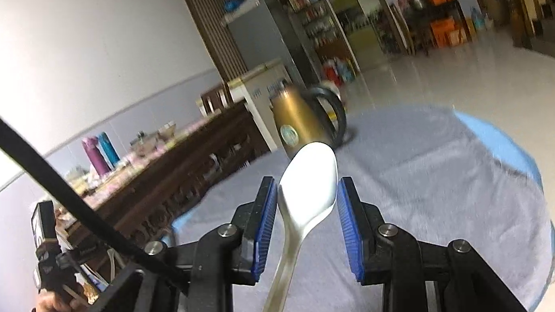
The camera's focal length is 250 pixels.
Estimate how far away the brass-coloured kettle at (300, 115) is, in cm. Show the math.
True size ~ 18.8 cm
Edge pixels: (274, 121), (343, 107)
Apparent size = sqrt((343 - 274)**2 + (121 - 107)**2) = 70 px
Depth = focal length * true size / apparent size = 250 * 18.8 / 70 = 67.1 cm
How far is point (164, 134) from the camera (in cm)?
103.7
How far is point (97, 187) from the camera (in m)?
0.73
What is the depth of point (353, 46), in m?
4.77
